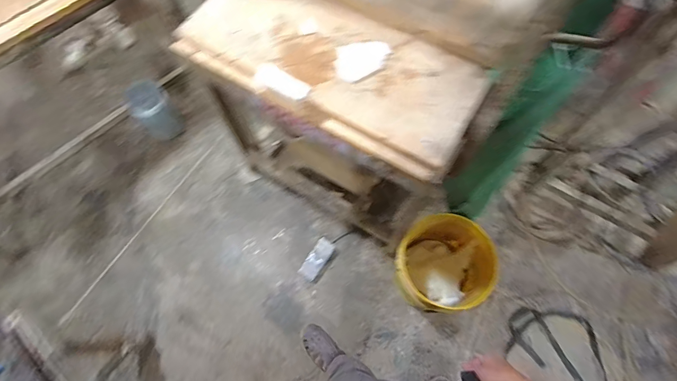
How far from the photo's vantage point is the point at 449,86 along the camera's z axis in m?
0.820

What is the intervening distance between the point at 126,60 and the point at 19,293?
4.611 ft

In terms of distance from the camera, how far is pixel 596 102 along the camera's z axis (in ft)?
5.680

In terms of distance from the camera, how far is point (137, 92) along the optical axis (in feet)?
5.236

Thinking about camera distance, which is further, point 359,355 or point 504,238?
point 504,238

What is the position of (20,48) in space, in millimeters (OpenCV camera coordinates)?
(-998, -447, 1101)

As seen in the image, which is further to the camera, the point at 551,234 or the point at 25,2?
the point at 551,234

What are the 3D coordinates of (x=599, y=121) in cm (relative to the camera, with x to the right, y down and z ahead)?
(133.6, -35.2, 179.7)

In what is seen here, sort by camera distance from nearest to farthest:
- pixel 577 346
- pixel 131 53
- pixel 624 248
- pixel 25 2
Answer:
pixel 25 2 → pixel 577 346 → pixel 624 248 → pixel 131 53

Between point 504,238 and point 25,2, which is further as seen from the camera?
point 504,238

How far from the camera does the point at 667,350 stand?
4.438ft

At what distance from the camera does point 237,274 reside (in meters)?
1.576

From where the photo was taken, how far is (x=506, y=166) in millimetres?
1212

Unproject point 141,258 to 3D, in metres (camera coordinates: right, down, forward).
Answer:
(-0.888, 0.305, 1.581)

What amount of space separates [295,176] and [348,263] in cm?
45.7

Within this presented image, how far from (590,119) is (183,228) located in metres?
2.110

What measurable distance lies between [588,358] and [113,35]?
280.7 cm

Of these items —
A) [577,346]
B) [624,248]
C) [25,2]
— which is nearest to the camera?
[25,2]

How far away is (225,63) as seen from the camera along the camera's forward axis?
2.960 ft

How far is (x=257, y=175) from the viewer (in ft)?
5.661

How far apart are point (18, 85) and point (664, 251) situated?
3.282m

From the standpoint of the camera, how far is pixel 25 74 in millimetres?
1953

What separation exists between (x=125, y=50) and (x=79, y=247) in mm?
1195
